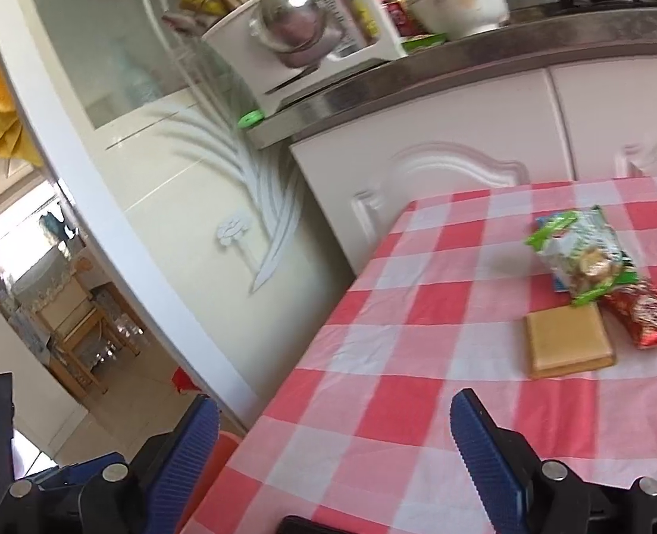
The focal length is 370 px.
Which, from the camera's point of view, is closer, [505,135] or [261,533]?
[261,533]

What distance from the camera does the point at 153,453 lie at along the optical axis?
78mm

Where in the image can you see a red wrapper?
(648,318)

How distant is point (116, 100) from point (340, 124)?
1.117 feet

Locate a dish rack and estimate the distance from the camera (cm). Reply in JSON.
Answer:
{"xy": [249, 55], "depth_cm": 42.5}

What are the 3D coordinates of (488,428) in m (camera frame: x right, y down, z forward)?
(0.044, 0.043, 0.086)

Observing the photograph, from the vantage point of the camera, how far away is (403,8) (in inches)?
16.28

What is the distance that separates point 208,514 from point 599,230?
0.395 metres

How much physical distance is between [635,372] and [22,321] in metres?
2.621

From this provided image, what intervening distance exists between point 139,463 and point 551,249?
288 millimetres

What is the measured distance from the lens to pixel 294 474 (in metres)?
0.233

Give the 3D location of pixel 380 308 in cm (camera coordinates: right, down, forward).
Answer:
(5.1, 4.0, 35.2)

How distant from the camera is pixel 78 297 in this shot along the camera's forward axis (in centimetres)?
189.6

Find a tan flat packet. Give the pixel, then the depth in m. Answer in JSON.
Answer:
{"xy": [568, 343], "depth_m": 0.202}

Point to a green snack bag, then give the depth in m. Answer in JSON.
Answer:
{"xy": [584, 255], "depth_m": 0.223}

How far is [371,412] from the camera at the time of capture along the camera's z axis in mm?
252

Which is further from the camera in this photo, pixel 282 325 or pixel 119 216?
pixel 282 325

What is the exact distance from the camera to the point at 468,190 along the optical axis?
1.548 feet

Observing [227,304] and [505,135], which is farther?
[227,304]

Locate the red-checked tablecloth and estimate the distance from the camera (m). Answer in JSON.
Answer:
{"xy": [458, 477], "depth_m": 0.177}

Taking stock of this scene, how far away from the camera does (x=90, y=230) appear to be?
372mm

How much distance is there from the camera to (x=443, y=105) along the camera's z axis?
1.370 ft
